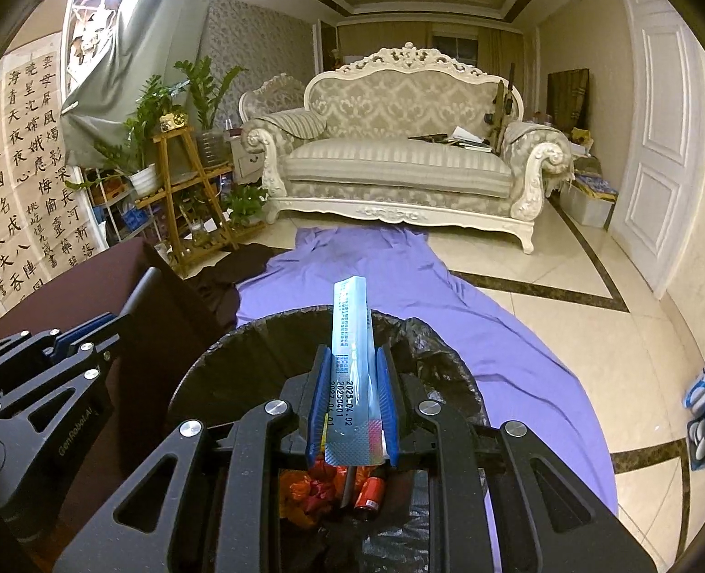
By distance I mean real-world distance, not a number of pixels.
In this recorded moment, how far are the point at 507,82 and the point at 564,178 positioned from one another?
2.661 feet

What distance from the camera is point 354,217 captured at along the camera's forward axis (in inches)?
61.31

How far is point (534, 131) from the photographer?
3.342 ft

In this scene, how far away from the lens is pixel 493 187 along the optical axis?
119.0 centimetres

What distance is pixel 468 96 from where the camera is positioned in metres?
1.45

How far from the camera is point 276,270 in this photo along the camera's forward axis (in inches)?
52.17

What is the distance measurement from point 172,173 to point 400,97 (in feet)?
4.93

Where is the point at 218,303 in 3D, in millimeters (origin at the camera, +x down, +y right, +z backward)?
(77, -596, -1148)

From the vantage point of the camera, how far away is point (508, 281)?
117.0cm

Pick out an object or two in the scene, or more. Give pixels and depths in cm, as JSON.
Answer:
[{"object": "pale blue sachet", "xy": [351, 336], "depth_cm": 12.1}, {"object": "small red can", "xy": [370, 490], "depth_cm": 21.6}, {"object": "purple sheet", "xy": [354, 265], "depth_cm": 131.5}]

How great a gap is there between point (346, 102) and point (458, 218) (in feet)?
3.86

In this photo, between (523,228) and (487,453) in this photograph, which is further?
(523,228)

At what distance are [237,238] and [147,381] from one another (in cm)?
147.7

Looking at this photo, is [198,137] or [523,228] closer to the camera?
[198,137]

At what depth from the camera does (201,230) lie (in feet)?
4.59

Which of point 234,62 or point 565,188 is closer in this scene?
point 565,188

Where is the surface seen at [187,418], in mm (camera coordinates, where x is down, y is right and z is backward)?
(119, -149, -202)

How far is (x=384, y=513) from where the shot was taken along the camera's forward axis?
181mm
